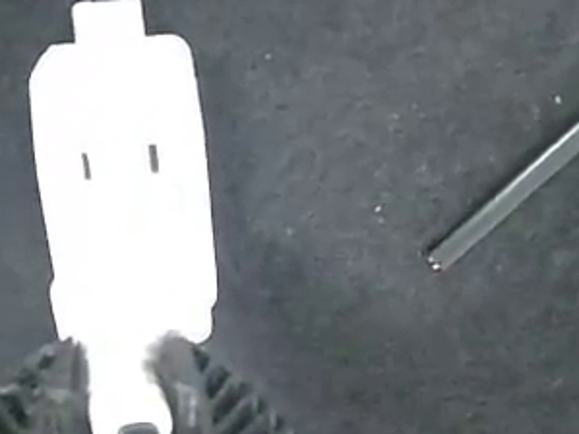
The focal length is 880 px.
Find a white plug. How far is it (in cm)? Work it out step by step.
Pixel: (115, 93)
Endpoints: (47, 234), (209, 216)
Size in the image = sqrt((209 - 47)**2 + (234 - 216)**2) = 163 px
Real size ~ 2.7 cm
Distance = focal length * real size / size in the image = 880 * 2.7 / 163 = 14.6 cm
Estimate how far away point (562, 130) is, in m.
0.168
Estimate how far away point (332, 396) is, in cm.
19.1
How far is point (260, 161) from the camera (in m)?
0.169
